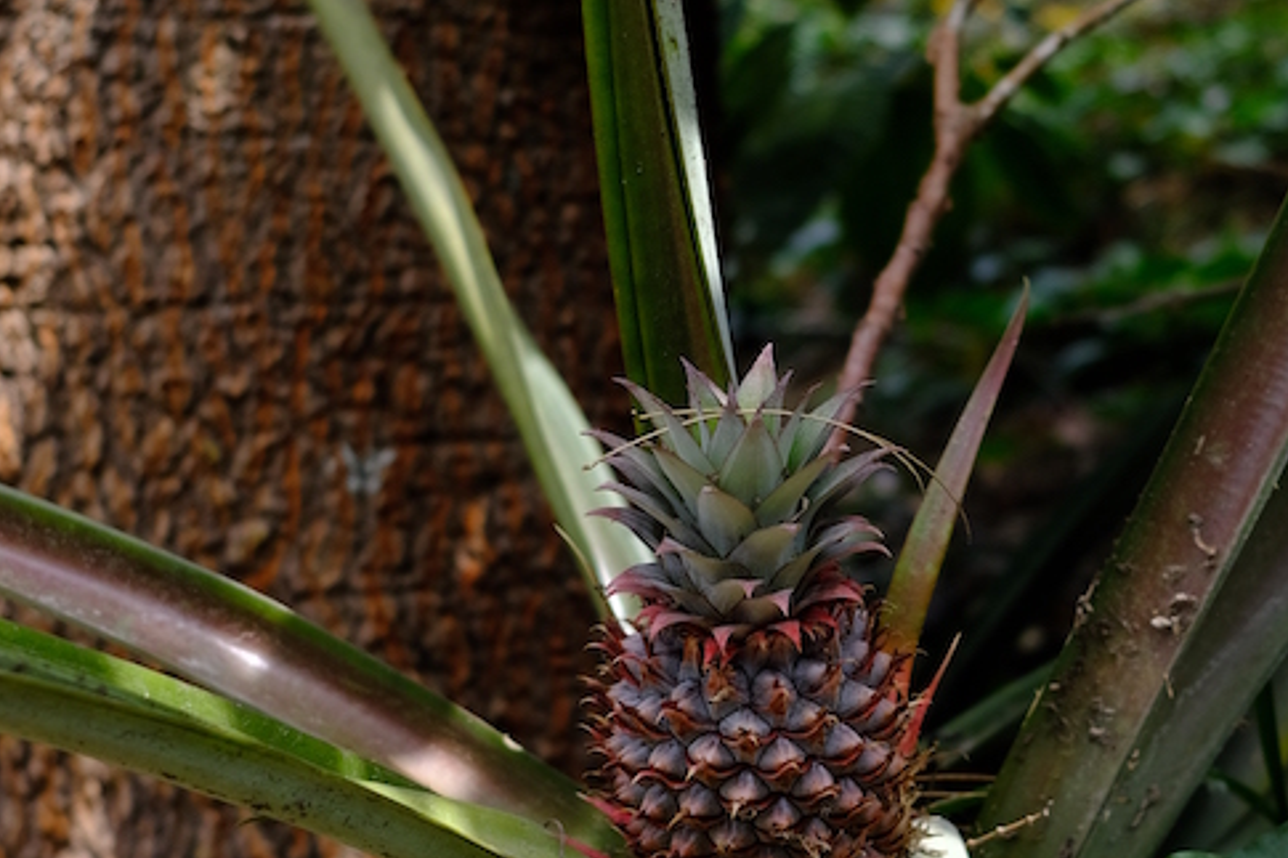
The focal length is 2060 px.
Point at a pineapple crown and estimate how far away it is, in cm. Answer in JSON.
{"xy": [739, 503], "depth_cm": 64.7}
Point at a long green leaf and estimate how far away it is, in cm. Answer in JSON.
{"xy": [341, 33], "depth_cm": 79.7}
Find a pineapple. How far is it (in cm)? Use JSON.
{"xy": [755, 678], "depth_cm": 65.1}
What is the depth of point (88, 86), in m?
0.923
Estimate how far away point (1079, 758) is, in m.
0.687
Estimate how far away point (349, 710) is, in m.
0.671
